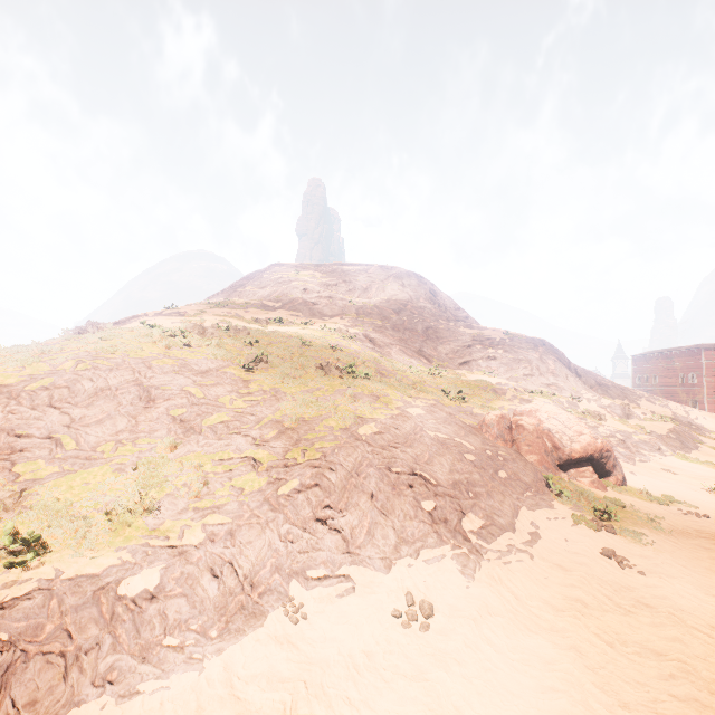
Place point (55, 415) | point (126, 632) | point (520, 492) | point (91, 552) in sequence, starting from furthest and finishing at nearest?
point (520, 492) > point (55, 415) > point (91, 552) > point (126, 632)

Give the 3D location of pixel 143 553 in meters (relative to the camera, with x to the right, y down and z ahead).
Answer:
(-3.46, 3.17, 5.78)

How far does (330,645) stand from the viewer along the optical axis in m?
5.36

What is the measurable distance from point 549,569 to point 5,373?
14.0 m

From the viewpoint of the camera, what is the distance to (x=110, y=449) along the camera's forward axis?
26.7ft

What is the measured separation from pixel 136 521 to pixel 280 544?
260 cm

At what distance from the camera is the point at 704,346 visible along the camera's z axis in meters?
52.7

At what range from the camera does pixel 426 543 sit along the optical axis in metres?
7.64

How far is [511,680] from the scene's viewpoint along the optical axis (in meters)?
5.02

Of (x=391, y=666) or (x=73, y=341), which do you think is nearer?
(x=391, y=666)

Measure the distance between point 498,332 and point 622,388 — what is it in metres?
18.6

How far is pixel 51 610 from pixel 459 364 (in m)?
29.7

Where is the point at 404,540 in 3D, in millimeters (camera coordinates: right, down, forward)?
(1011, 3888, 7609)

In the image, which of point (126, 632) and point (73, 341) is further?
point (73, 341)

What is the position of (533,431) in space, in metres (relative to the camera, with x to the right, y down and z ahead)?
(6.55, 2.77, 13.31)

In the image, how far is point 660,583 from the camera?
7629 millimetres

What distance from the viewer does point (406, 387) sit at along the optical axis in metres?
15.4

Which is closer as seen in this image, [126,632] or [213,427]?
[126,632]

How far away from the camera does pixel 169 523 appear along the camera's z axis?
6.49 metres

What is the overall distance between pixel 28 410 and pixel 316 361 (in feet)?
32.4

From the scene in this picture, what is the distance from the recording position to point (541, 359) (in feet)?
111

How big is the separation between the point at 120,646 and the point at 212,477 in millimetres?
3317

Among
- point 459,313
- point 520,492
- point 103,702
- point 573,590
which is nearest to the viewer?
point 103,702
